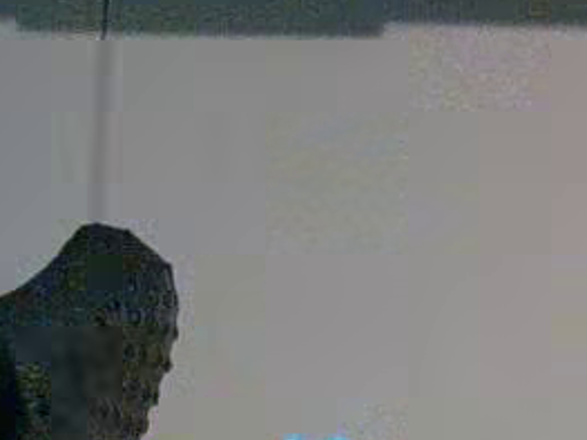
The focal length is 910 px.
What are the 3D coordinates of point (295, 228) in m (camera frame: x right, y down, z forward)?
(0.003, 0.006, 0.639)

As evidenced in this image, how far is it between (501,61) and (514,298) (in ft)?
0.566

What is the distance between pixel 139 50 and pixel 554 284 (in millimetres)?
342

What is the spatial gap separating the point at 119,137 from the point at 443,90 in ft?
0.767

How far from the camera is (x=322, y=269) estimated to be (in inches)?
24.96

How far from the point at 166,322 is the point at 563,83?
58.5 cm

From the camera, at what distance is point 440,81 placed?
64.4 cm

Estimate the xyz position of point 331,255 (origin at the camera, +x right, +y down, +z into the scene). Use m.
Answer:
(0.028, 0.025, 0.635)

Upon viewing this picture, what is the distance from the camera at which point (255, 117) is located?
2.138 feet

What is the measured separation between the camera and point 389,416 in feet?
2.023

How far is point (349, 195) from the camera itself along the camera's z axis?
2.097 ft

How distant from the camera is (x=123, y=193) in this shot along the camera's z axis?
654mm

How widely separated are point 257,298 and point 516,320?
18.2 cm

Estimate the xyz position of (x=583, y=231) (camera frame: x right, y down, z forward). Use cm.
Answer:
(20.7, 0.8, 62.2)

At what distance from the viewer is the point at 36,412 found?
0.236 ft

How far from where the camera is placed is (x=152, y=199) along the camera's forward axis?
0.651 meters

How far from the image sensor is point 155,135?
2.156 ft
